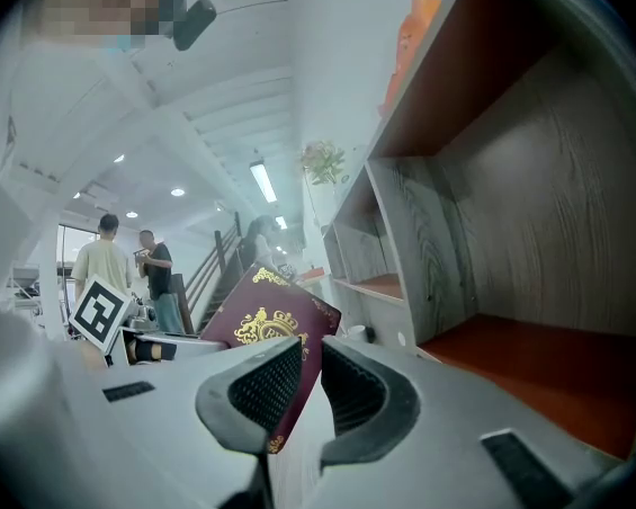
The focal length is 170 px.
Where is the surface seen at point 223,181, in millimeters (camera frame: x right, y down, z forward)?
(-1527, -1178, 2418)

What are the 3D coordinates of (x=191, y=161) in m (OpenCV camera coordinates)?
(-1.581, -1.170, 1.683)

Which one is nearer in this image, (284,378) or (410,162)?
(284,378)

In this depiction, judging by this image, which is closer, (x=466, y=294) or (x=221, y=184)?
(x=466, y=294)

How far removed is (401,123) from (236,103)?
6.739 feet

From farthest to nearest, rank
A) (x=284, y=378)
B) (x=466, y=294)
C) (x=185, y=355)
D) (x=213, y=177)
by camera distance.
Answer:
(x=213, y=177)
(x=466, y=294)
(x=185, y=355)
(x=284, y=378)

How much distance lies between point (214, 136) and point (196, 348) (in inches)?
95.81

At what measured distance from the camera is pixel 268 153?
2.286m

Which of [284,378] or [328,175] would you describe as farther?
[328,175]

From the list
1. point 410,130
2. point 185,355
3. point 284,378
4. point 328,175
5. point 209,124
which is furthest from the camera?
point 209,124

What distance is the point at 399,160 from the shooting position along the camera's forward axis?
8.83 inches

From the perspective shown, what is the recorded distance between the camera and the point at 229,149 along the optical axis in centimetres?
195.0

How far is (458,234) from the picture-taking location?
22.1cm

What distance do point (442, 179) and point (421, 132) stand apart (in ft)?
0.331

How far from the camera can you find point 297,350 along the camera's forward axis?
99mm

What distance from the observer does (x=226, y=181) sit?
248.2cm

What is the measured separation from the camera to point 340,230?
53.0cm

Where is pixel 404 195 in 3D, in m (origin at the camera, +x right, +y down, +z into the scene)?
(0.124, -0.084, 0.221)

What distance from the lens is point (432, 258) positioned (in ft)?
0.707

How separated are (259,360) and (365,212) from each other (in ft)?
1.617

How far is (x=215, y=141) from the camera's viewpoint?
1717 mm

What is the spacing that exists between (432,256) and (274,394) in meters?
0.244

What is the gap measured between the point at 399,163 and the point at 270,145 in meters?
2.509
